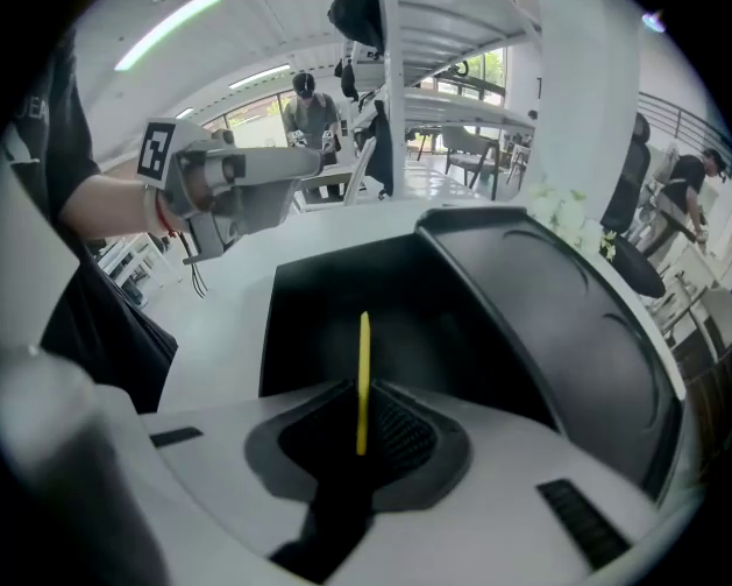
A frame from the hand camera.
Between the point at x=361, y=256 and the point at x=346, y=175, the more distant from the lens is the point at x=346, y=175.
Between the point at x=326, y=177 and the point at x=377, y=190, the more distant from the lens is the point at x=326, y=177.
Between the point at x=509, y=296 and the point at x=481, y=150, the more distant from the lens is the point at x=481, y=150.
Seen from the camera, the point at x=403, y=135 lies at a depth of 13.6 in.
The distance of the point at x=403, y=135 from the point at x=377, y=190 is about 7.4 in.
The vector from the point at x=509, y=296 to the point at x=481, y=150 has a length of 57.8 in.
